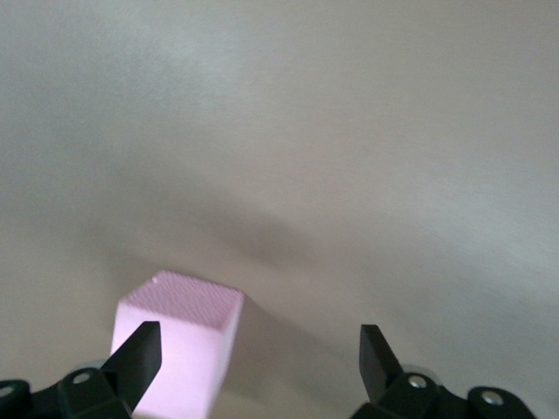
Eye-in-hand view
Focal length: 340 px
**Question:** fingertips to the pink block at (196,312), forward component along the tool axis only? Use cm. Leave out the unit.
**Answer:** 3.3

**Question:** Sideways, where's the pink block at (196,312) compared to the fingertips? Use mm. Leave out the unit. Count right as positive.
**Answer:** -39

